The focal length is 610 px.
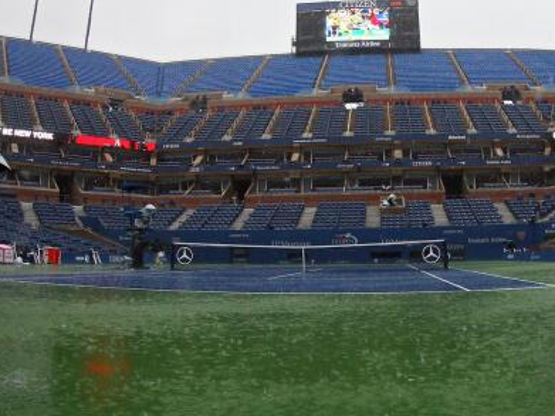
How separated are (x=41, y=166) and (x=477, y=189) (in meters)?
35.3

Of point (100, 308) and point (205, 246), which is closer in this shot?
point (100, 308)

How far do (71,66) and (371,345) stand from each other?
62589mm

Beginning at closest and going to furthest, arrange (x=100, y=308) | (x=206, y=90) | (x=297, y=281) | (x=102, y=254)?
1. (x=100, y=308)
2. (x=297, y=281)
3. (x=102, y=254)
4. (x=206, y=90)

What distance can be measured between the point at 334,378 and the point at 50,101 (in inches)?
2274

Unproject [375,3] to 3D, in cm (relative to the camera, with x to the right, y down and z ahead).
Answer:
(1024, -2139, 6120)

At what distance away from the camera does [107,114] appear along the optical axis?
2258 inches

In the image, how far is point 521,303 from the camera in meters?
6.92

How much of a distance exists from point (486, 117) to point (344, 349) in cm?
5152

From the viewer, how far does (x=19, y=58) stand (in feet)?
196

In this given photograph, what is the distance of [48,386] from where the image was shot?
3.29m

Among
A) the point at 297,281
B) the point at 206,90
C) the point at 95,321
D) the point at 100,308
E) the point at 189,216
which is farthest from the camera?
the point at 206,90

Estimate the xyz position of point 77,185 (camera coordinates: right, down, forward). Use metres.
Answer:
(-16.22, -2.06, 53.49)

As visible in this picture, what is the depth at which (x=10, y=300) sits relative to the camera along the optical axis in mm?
8127

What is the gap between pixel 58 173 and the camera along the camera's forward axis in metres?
53.7

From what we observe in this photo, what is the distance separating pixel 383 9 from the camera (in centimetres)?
6082

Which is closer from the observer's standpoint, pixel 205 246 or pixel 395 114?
pixel 205 246

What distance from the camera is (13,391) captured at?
3.21 meters

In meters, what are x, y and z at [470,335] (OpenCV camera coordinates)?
(1.49, 0.98, 4.60)

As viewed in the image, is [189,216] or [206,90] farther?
[206,90]

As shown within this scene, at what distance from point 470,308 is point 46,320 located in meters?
4.23

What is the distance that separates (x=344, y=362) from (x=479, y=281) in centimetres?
890

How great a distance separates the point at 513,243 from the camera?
3590 cm
